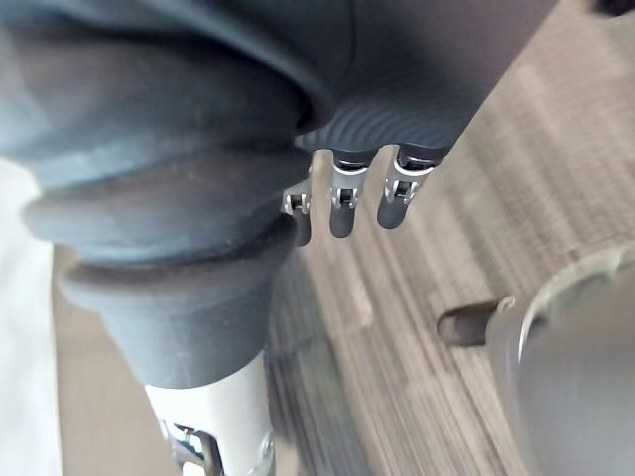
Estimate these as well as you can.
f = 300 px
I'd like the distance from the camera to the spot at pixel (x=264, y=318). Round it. 3 inches
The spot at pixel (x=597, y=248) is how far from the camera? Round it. 20 inches
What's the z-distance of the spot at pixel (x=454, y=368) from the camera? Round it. 21 inches
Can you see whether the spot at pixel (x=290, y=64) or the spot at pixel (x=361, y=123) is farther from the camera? the spot at pixel (x=361, y=123)
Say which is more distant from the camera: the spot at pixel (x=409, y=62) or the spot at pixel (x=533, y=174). the spot at pixel (x=533, y=174)
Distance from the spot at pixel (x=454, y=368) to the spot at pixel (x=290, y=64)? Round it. 23 inches
